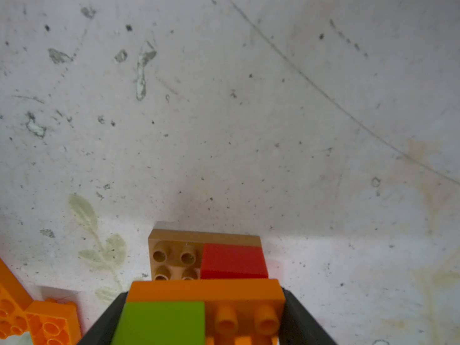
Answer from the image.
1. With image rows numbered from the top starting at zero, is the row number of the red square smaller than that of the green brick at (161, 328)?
yes
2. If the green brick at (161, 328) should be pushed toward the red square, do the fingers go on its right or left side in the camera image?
left
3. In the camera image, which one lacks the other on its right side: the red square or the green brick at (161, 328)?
the red square
